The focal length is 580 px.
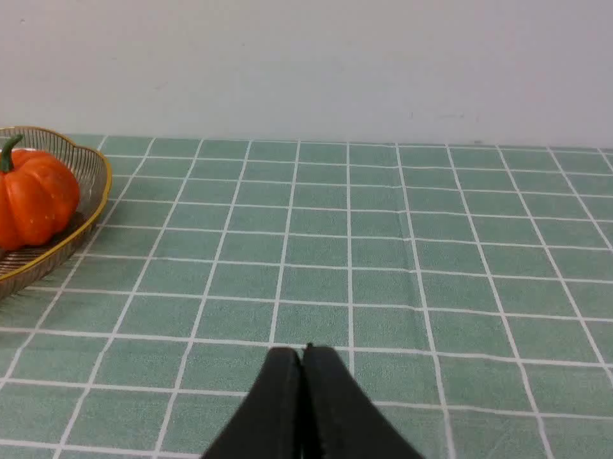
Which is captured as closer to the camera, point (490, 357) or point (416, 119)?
point (490, 357)

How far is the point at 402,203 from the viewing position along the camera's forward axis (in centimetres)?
47.7

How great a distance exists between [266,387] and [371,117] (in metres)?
0.489

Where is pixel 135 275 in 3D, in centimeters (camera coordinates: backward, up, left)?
(-38.7, -3.1, 11.6)

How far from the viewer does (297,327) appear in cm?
34.7

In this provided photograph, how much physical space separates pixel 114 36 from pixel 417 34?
0.270 m

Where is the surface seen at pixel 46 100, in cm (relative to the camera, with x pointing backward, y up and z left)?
(-56.1, 12.6, 25.4)

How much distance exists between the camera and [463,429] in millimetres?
287

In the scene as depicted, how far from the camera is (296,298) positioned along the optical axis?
0.370m

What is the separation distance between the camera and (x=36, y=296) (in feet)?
1.201

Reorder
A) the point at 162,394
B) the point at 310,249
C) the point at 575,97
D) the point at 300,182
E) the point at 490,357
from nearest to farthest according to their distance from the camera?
1. the point at 162,394
2. the point at 490,357
3. the point at 310,249
4. the point at 300,182
5. the point at 575,97

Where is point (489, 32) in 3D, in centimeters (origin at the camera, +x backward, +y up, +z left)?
(-50.9, 16.9, -15.6)

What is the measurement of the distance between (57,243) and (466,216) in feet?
1.012

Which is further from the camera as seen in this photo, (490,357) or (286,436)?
(490,357)

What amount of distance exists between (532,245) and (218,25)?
31.9 cm

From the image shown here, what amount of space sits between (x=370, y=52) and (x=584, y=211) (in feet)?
0.732

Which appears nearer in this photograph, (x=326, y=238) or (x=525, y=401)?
(x=525, y=401)

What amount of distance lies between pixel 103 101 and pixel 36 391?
33.8cm

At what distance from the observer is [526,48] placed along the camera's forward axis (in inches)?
20.38

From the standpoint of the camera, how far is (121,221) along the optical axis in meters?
0.445

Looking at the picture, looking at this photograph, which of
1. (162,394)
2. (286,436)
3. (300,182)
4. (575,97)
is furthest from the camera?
(575,97)

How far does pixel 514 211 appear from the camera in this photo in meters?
0.470

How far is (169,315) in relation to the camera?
0.353m
